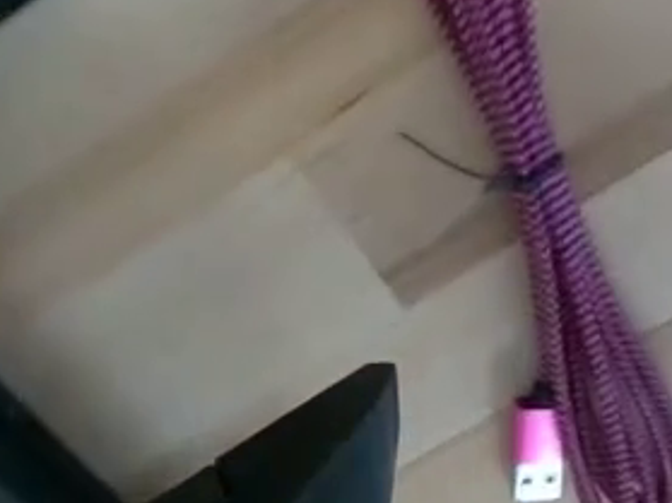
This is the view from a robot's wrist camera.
<question>How much distance lies between the surface at (148, 220) and the surface at (456, 131), point to point?
Options: 71 mm | 498 mm | 136 mm | 261 mm</question>
<answer>71 mm</answer>
<question>Is the surface at (567, 256) less than 300 mm from the camera?
Options: No | Yes</question>
<answer>Yes</answer>
<question>The surface at (632, 212) — depth?
Options: 80 mm | 167 mm</question>
<answer>167 mm</answer>
<question>Straight-line distance, the surface at (95, 44) to the surface at (567, 256)?
Options: 174 mm | 107 mm | 281 mm</question>
<answer>107 mm</answer>
<question>If I'm looking through this camera, how far away is the surface at (148, 220)?
Options: 186 mm | 62 mm | 323 mm | 107 mm</question>
<answer>186 mm</answer>
<question>If you stretched a string from the surface at (256, 244) straight to the surface at (458, 200), how long would it be?
Options: 26 mm | 47 mm</question>
<answer>47 mm</answer>
